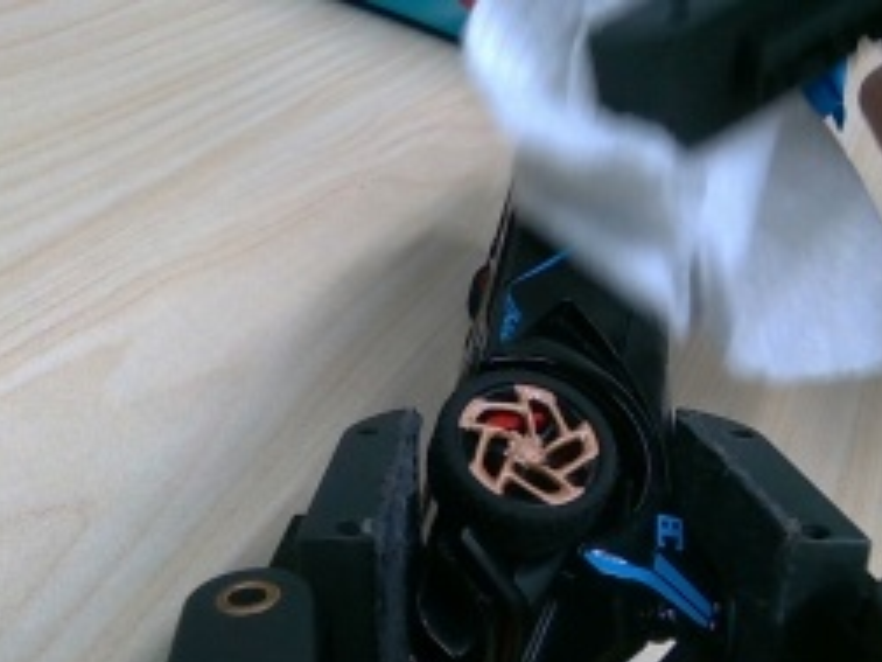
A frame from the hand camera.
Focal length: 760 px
Is the wheel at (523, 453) too wide for a 4.8 cm grip?
(A) No
(B) Yes
Answer: A
For the wheel to end up at the wipe, does it shift right or left?
(A) right
(B) left
Answer: A
From the wheel, which vertical direction in the image leads to the wipe? Pick up or down.
(A) up
(B) down
Answer: A
